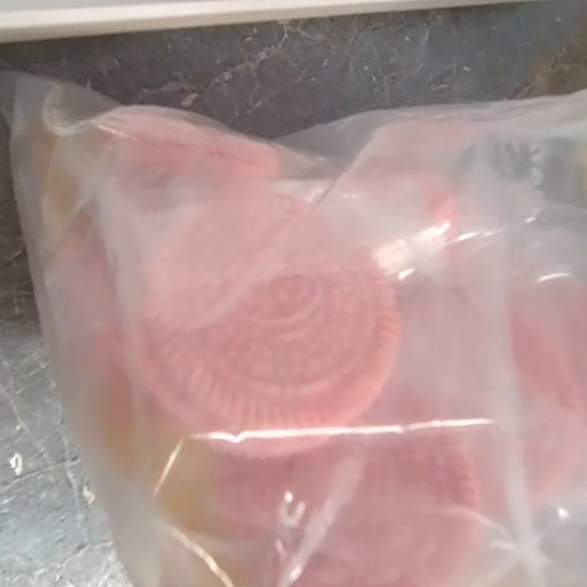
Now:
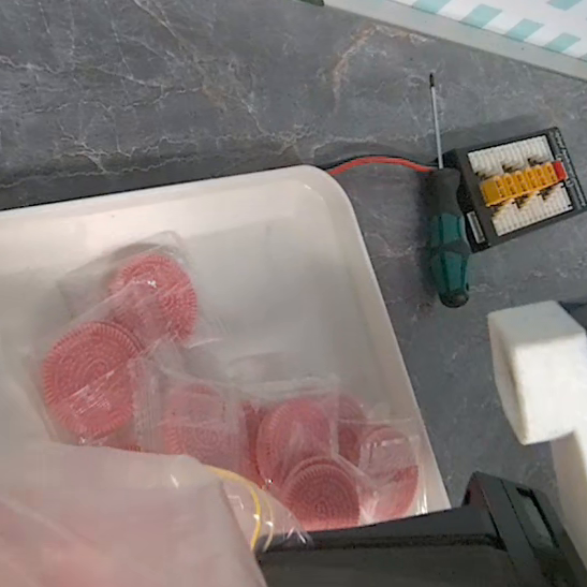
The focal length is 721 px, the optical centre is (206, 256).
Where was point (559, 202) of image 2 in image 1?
out of view
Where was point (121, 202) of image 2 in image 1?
out of view
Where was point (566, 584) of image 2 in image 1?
out of view
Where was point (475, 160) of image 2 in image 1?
out of view
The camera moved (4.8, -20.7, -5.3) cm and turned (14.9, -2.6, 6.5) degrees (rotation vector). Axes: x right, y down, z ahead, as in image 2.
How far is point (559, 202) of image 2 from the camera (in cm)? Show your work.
Same point in image 1: out of view, so can't triangulate
Estimated depth ≈ 54.6 cm
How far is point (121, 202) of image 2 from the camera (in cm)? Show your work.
Same point in image 1: out of view, so can't triangulate
Estimated depth ≈ 33.6 cm
